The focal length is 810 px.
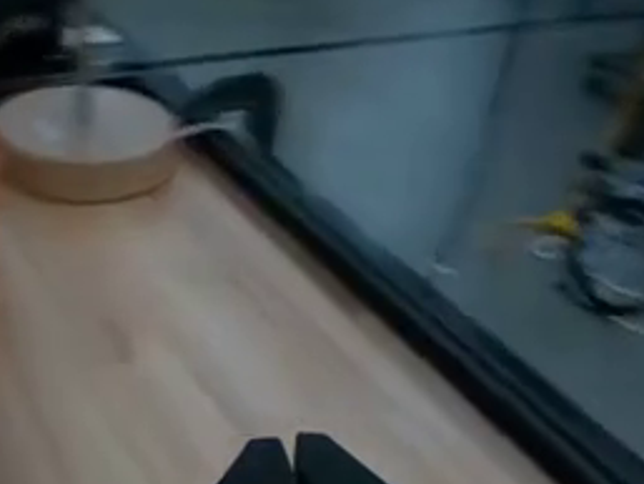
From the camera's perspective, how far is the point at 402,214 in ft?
7.858

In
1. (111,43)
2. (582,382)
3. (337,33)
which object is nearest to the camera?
(111,43)

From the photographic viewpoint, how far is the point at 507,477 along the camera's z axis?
1.388 feet

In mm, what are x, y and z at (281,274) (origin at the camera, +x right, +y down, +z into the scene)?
(-29, 22, 546)

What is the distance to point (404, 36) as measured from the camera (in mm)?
3718

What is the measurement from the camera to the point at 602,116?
3.254 meters

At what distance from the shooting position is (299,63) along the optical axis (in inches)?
128.88

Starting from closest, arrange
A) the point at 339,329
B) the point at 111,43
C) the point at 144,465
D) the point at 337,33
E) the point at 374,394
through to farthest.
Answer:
1. the point at 144,465
2. the point at 374,394
3. the point at 339,329
4. the point at 111,43
5. the point at 337,33

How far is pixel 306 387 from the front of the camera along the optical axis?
45.5 centimetres

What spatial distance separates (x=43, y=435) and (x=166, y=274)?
16.1cm

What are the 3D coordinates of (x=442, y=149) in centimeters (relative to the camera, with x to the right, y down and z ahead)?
(37.5, -29.4, 280.7)

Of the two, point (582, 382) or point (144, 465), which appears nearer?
point (144, 465)

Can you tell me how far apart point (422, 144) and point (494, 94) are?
1.978ft

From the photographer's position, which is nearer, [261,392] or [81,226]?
[261,392]

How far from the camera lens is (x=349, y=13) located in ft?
12.732

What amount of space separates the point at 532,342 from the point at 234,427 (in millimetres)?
1648

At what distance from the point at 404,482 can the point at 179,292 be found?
0.615 feet

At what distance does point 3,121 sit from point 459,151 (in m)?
2.320

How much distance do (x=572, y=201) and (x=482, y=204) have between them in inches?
9.78

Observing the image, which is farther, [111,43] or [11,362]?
[111,43]

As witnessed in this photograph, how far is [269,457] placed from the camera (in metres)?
0.094

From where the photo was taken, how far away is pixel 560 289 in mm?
2184

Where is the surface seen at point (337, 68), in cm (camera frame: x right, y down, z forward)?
(3.9, -66.2, 329.7)
